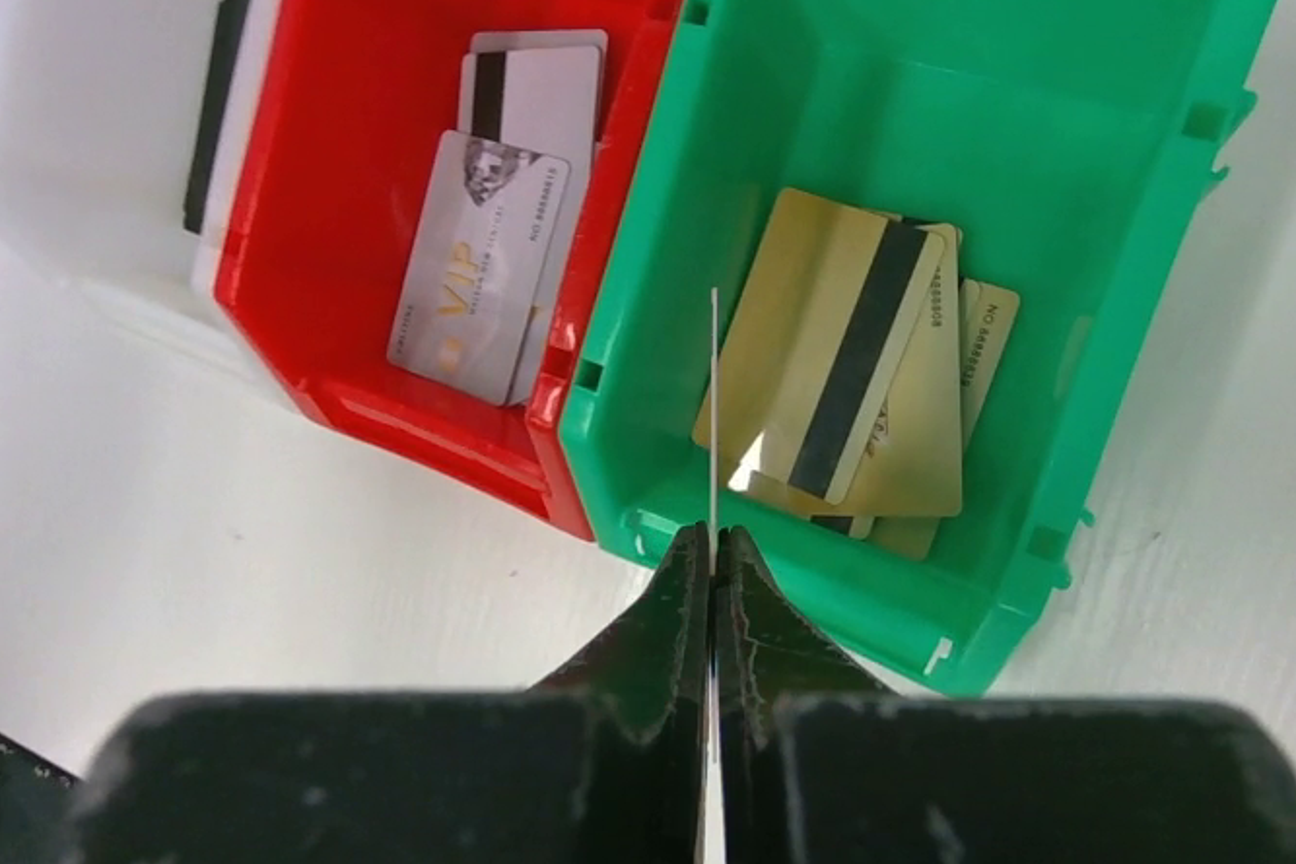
the green bin at (1015, 109)–the gold card at (844, 268) distance: 6.6 cm
estimated width of the gold card at (844, 268): 5.3 cm
physical length of the gold card at (844, 268): 8.4 cm
